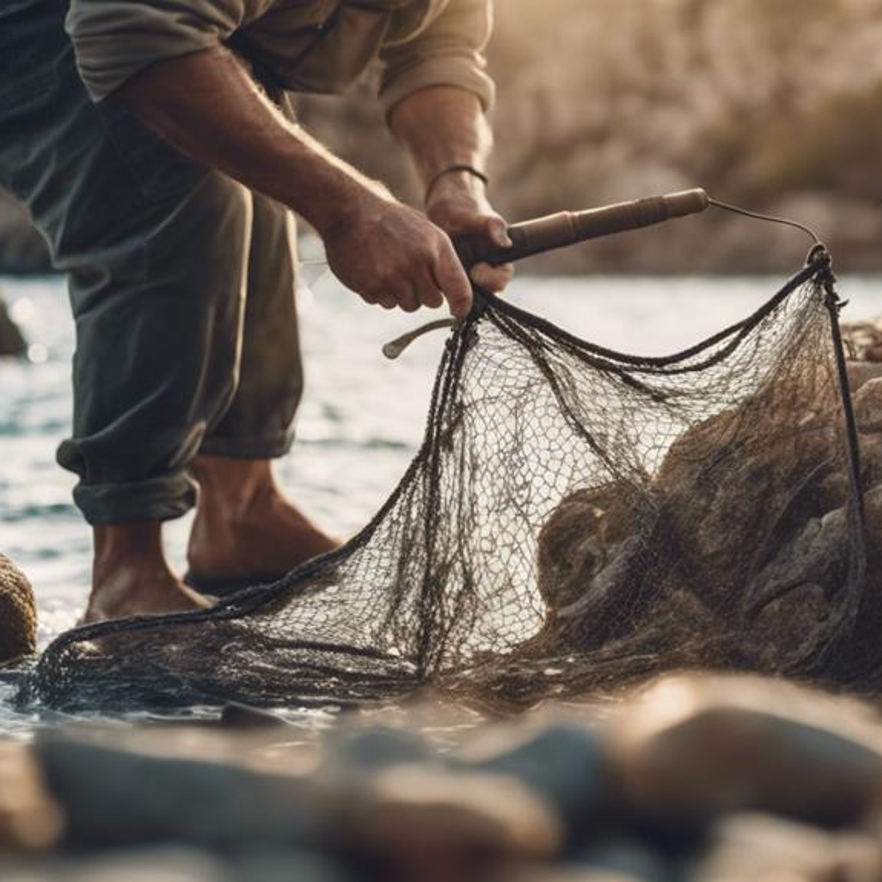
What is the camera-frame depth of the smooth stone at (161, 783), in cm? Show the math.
Opposite edges: (42, 777), (321, 820)
True size parallel to the image plane ~ 31.8 cm
Apparent size = sqrt((321 - 42)**2 + (820 - 777)**2) = 282 px
Focal length ~ 1540 px
Depth = focal length * true size / apparent size = 1540 * 31.8 / 282 = 173.7 cm
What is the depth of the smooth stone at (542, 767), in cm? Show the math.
Opposite edges: (491, 754), (595, 821)
True size parallel to the image plane ~ 15.4 cm
Apparent size = sqrt((595 - 491)**2 + (821 - 754)**2) = 124 px
Depth = focal length * true size / apparent size = 1540 * 15.4 / 124 = 191.3 cm
